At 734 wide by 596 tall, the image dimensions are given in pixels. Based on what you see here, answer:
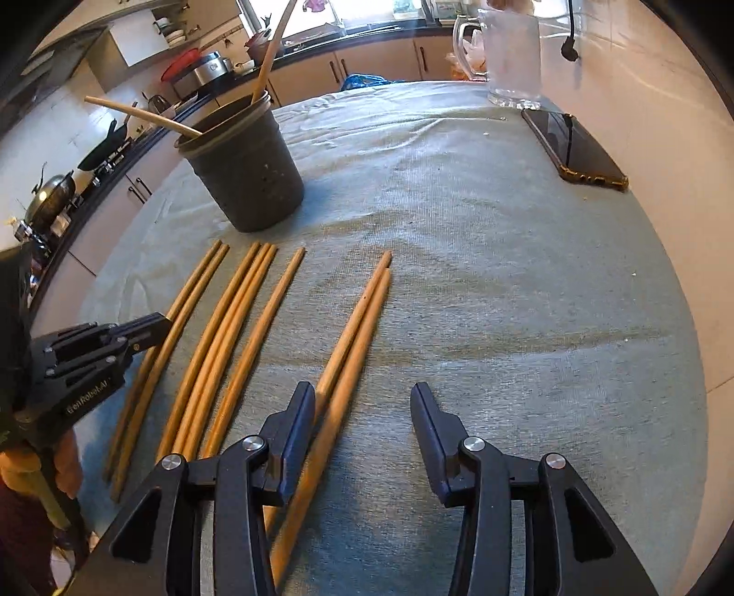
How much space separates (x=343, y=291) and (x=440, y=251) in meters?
0.064

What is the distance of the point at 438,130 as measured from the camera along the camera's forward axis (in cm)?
24.4

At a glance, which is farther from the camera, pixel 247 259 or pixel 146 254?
pixel 146 254

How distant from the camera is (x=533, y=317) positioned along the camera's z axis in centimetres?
12.9

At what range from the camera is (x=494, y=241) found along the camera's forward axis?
0.521 feet

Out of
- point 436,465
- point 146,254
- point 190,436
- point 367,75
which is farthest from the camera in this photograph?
point 367,75

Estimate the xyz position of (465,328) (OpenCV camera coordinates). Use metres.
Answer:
(0.053, 0.006, 0.136)

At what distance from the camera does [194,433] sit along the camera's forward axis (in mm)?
135

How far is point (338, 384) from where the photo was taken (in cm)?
13.4

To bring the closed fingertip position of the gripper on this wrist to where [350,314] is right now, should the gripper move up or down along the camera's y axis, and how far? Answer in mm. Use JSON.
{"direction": "up", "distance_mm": 38}

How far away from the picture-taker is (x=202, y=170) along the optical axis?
6.35 inches

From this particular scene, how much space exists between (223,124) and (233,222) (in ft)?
0.310

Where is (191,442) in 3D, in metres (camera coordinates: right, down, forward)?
(-0.100, 0.074, 0.132)

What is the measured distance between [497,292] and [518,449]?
0.083 meters

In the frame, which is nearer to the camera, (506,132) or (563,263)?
(563,263)

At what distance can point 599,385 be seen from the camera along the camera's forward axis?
0.101 m

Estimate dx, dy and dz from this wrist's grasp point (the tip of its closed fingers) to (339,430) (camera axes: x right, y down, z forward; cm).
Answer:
(-1.2, 1.7, -0.4)

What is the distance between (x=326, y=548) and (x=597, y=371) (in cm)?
15.8

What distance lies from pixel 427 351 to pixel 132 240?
44.1 centimetres

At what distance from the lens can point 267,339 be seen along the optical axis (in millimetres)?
162

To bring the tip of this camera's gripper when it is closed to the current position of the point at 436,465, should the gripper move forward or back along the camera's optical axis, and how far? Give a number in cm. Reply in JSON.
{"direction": "back", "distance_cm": 5.7}

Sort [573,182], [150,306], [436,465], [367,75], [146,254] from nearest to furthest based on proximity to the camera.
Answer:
[436,465] < [573,182] < [150,306] < [146,254] < [367,75]

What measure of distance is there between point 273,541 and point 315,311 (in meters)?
0.130

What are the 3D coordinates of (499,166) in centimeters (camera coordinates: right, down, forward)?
(11.8, -13.0, 19.6)

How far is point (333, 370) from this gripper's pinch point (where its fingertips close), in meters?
0.020

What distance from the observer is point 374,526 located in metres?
0.099

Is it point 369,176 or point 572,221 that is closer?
point 572,221
